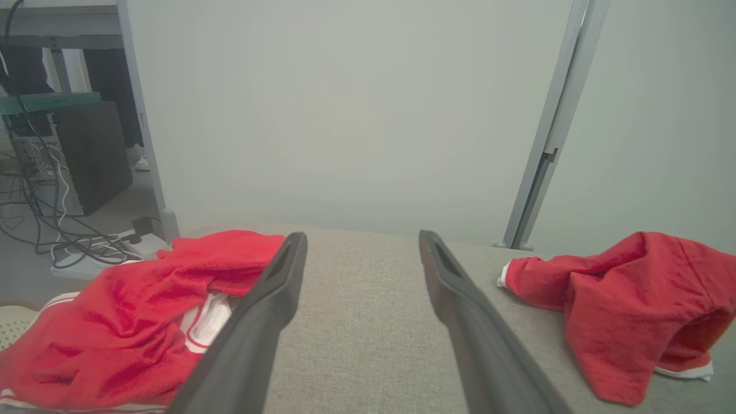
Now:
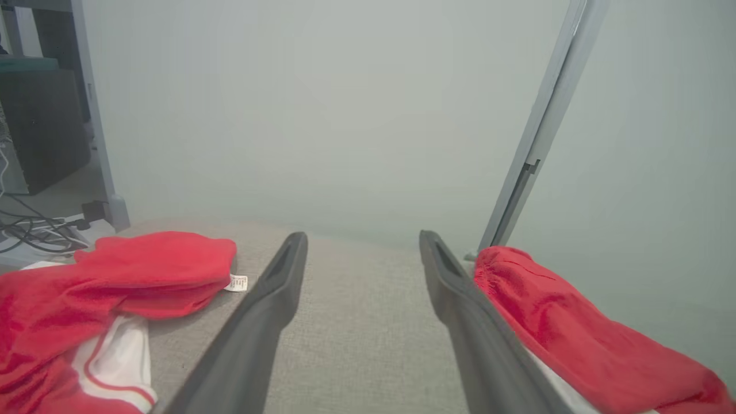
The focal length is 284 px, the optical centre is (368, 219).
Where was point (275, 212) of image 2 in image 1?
[309, 215]
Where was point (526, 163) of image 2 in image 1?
[545, 152]
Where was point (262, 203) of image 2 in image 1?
[296, 207]
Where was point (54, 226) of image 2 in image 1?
[110, 242]
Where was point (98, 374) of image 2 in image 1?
[196, 338]
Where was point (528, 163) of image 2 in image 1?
[547, 152]
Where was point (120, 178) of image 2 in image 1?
[170, 194]
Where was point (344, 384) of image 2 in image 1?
[392, 342]
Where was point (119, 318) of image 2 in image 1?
[210, 295]
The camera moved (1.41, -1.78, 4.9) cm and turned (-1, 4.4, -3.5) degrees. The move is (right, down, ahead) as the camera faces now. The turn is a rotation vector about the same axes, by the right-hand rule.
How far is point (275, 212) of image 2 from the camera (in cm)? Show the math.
Same point in image 1: (309, 215)
Lens distortion: small
With the camera's turn undone = (309, 215) rotated by (1, -4.4, 3.5) degrees = (286, 206)
Parallax in x = 286 - 275 = 11 px
Pixels from centre = 286 - 368 = -82 px
Depth = (focal length * move right - pixels from centre * move ahead) / parallax = (284 * 1.41 - (-82) * 4.9) / 11 = (400.44 - (-401.8)) / 11 = 802.24 / 11 = 72.9 cm
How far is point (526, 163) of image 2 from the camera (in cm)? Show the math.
Same point in image 1: (545, 152)
Lens distortion: small
With the camera's turn undone = (545, 152) rotated by (1, -4.4, 3.5) degrees = (520, 160)
Parallax in x = 520 - 526 = -6 px, too small to triangulate
Depth by eye: about 65.3 cm
